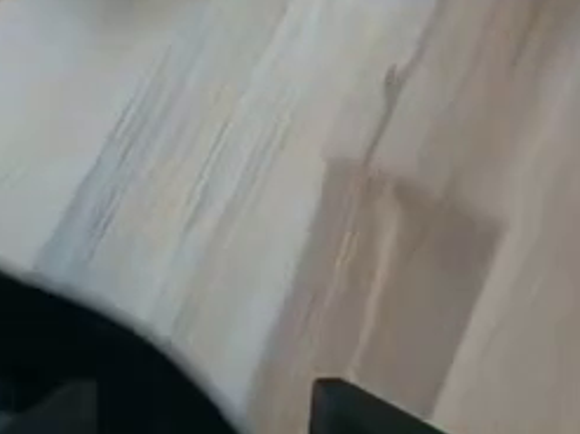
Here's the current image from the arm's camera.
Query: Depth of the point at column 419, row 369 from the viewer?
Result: 15.9 centimeters
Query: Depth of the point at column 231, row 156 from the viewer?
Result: 17.4 centimeters
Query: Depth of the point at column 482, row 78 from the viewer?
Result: 18.8 centimeters
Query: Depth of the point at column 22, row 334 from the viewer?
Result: 14.6 centimeters
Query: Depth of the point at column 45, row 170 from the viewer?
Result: 16.7 centimeters
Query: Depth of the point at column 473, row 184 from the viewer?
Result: 17.7 centimeters
